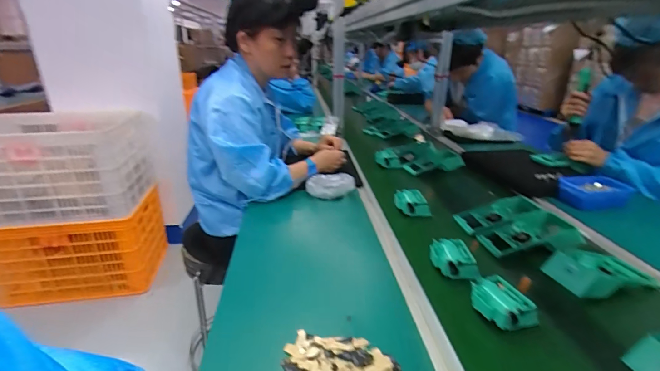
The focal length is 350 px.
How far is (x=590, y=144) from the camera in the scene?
1075 mm

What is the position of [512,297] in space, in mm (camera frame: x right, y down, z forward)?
(268, 165, 514)

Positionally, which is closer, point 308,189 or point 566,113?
point 308,189

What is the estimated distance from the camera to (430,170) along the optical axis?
114.6cm

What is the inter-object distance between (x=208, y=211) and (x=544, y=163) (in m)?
1.058

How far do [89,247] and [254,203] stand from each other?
3.567ft

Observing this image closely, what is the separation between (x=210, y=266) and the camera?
3.506 feet

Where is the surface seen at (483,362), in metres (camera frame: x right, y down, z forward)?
(0.231, 0.266, 0.525)

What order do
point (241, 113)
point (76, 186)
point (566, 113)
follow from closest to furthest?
point (241, 113) < point (566, 113) < point (76, 186)

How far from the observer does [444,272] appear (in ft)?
1.996

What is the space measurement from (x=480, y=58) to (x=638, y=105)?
0.690 meters

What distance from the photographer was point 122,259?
1.591 meters

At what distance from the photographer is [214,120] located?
2.898ft

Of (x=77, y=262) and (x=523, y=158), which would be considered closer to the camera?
(x=523, y=158)

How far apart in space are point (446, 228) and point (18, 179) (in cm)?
163.0

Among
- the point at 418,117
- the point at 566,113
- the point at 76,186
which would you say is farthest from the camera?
the point at 418,117

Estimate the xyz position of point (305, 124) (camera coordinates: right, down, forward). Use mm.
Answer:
(-115, -282, 1627)

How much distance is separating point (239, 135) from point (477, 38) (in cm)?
116.0

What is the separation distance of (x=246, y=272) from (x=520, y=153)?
39.81 inches

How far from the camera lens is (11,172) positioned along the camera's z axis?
54.53 inches

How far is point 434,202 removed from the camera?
1.141 metres

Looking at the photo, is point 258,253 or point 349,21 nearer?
point 258,253

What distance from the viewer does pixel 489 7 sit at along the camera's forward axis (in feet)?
1.338
